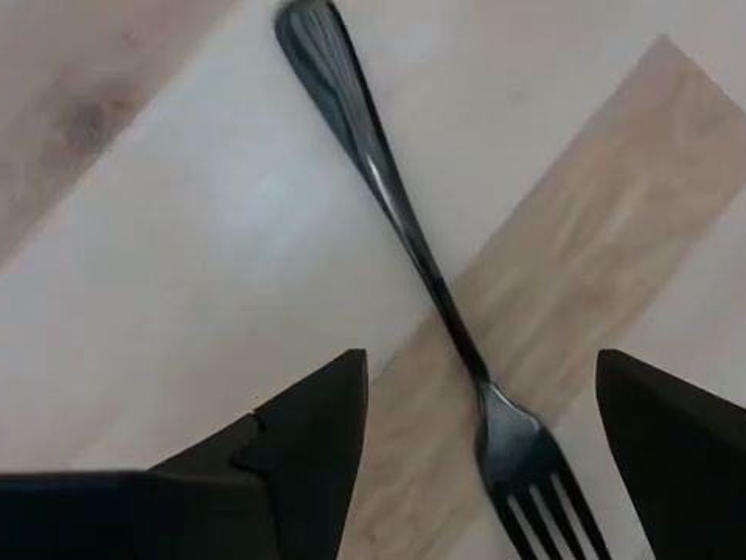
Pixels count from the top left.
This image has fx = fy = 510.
the dark fork alignment move from the tool axis	13mm to the right, then 36mm down.
the dark fork depth along approach from the gripper tips	14mm.
